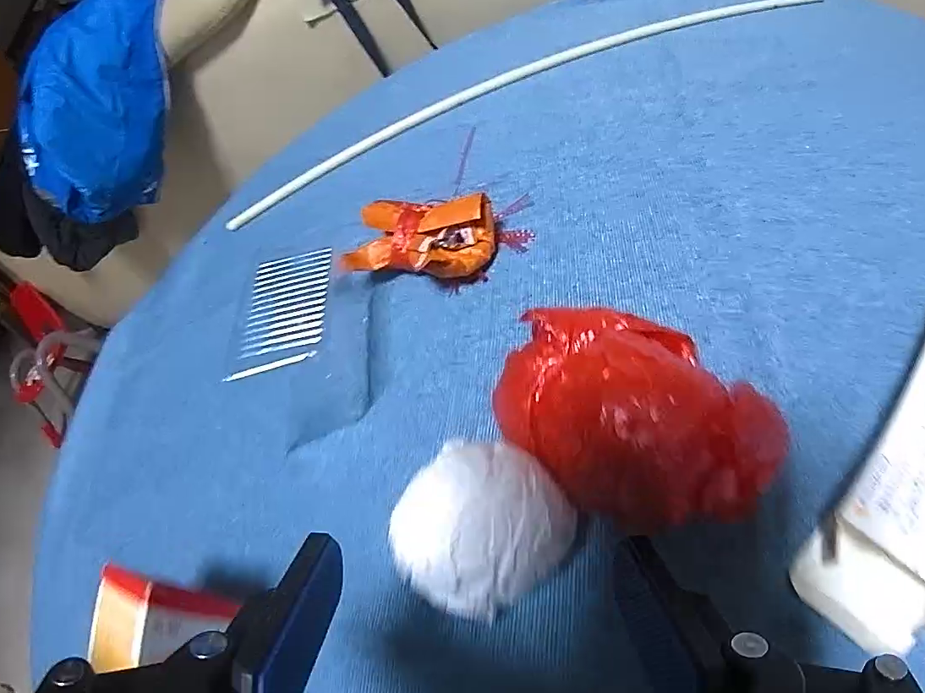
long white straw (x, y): (517, 72)
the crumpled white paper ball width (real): 4cm
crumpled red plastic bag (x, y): (626, 417)
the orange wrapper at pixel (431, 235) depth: 22cm
